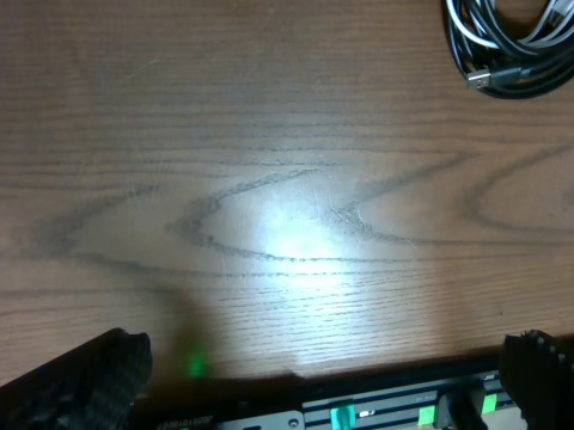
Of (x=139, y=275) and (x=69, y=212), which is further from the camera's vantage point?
(x=139, y=275)

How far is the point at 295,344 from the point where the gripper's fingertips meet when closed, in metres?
0.251

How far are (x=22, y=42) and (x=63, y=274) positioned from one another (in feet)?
0.493

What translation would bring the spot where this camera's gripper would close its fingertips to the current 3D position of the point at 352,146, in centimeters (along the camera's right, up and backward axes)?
(3.5, 8.0, -16.6)

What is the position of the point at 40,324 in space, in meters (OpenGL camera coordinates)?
(-0.182, -0.081, -0.306)

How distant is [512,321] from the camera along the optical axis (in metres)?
0.343

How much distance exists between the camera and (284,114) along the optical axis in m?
0.249

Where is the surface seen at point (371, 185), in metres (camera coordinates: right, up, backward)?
(0.061, 0.021, -0.274)

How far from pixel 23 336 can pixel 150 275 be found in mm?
109

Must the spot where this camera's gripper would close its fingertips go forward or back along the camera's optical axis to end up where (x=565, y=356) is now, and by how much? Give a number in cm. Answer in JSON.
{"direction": "back", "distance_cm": 2.2}

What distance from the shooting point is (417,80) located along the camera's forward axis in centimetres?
24.4

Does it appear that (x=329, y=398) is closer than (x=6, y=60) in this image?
No

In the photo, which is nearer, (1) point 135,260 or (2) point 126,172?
(2) point 126,172

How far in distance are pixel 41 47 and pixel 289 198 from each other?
16.6 cm

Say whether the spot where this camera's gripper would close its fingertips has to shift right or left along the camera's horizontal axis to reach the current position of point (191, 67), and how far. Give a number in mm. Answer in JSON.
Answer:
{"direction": "left", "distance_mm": 64}

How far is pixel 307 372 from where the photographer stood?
34.9 centimetres

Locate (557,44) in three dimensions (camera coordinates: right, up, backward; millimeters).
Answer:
(166, 105, -220)

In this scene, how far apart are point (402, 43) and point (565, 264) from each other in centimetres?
24.5

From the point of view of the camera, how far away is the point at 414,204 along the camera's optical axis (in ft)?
0.929

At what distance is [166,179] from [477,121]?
215 mm

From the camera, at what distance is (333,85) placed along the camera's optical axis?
9.57 inches

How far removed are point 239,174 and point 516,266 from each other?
244mm

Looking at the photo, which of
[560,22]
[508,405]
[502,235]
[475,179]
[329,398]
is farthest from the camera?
[508,405]

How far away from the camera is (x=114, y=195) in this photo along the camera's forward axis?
0.873 ft

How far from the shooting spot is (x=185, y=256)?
0.949 ft

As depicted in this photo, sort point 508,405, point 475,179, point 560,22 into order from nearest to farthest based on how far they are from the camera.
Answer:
point 560,22 → point 475,179 → point 508,405

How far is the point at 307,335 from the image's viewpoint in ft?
1.083
